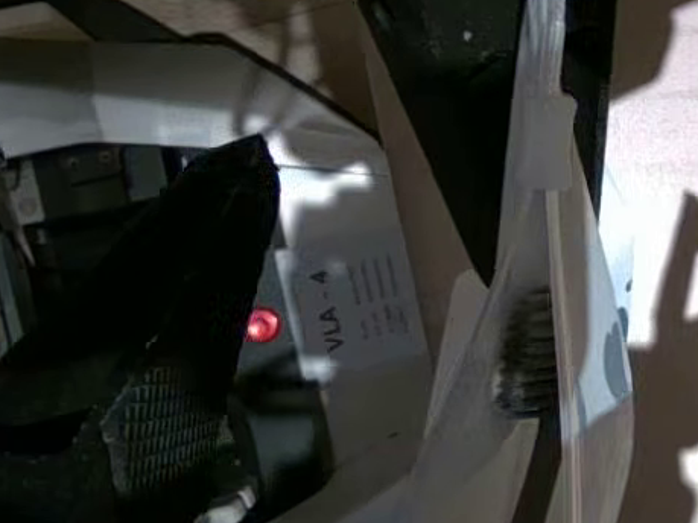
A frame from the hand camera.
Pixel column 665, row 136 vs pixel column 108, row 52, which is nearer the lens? pixel column 665, row 136
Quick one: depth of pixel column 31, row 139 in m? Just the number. 0.808
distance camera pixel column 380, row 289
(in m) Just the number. 0.779
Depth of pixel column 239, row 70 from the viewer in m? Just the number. 0.798
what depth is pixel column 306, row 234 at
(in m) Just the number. 0.786
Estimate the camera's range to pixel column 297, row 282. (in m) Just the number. 0.788
